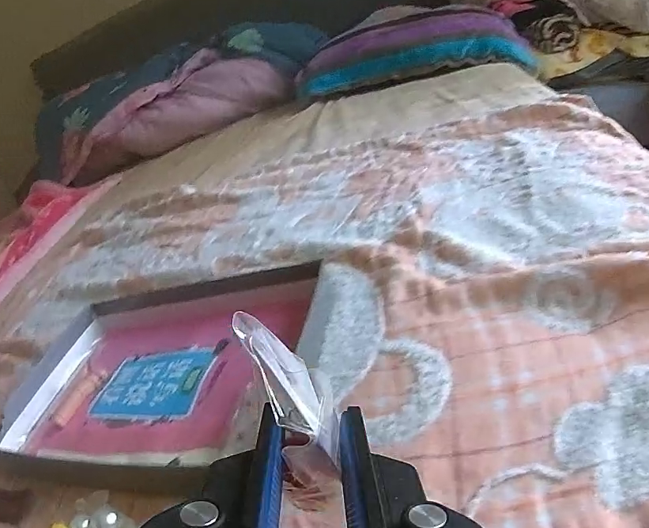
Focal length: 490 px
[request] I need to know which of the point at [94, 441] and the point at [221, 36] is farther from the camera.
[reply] the point at [221, 36]
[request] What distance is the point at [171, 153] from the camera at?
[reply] approximately 140 centimetres
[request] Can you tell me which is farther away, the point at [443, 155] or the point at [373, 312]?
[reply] the point at [443, 155]
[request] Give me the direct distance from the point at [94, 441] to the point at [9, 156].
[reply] approximately 290 centimetres
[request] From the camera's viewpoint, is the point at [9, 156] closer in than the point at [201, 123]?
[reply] no
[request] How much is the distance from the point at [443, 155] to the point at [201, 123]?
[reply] approximately 94 centimetres
